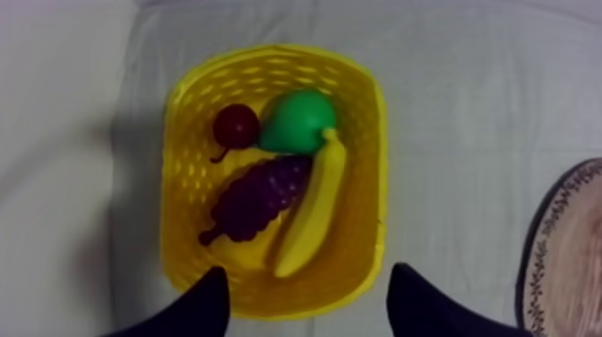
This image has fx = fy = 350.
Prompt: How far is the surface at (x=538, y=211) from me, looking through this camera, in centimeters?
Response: It's about 35.6 cm away.

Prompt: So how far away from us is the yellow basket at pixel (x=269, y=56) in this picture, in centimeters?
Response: The yellow basket at pixel (x=269, y=56) sits about 30.4 cm away.

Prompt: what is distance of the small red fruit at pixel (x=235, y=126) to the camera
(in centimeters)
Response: 34.3 cm, roughly.

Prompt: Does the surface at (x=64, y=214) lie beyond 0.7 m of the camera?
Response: no

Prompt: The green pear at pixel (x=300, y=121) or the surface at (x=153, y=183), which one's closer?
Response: Should be the green pear at pixel (x=300, y=121).

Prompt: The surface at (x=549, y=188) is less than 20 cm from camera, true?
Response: no

